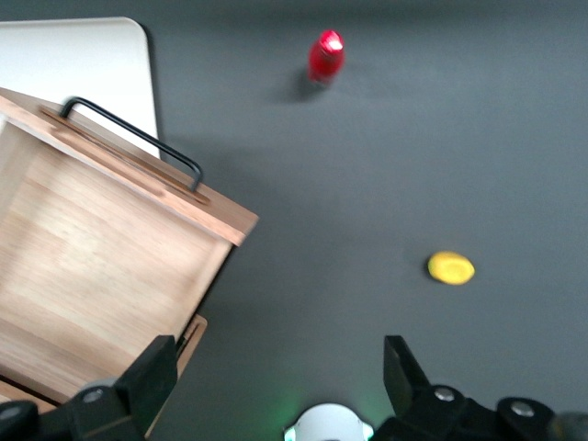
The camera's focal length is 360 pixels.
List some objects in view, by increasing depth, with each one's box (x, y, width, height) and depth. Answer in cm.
1. red bottle: [308, 29, 37, 56], 46.8 cm
2. wooden drawer: [0, 89, 256, 313], 46.9 cm
3. white tray: [0, 17, 159, 140], 61.6 cm
4. yellow oval object: [428, 251, 47, 34], 65.4 cm

